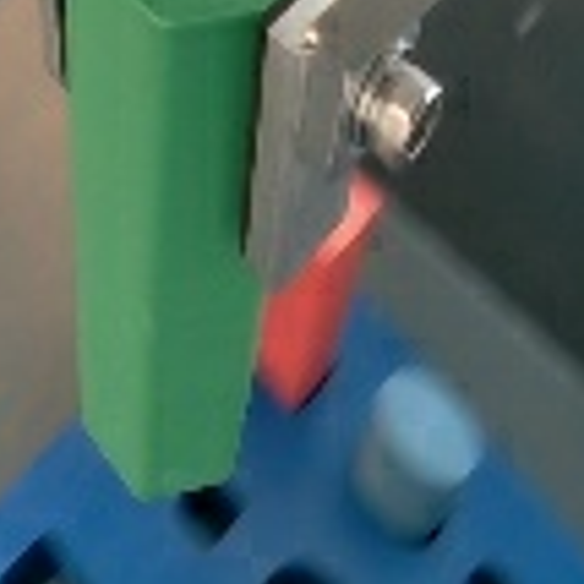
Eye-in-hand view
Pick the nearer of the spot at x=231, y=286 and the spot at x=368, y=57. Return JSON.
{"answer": "spot at x=368, y=57"}
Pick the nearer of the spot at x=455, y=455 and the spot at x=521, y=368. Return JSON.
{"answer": "spot at x=455, y=455"}
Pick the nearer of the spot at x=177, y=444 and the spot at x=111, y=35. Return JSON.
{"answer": "spot at x=111, y=35"}
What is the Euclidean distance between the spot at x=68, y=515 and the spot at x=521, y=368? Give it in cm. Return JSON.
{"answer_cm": 25.5}
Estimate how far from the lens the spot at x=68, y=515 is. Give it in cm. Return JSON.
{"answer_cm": 37.2}
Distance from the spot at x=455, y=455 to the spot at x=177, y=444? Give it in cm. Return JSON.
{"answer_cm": 20.5}
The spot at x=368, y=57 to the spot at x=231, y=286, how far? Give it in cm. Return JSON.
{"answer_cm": 4.8}
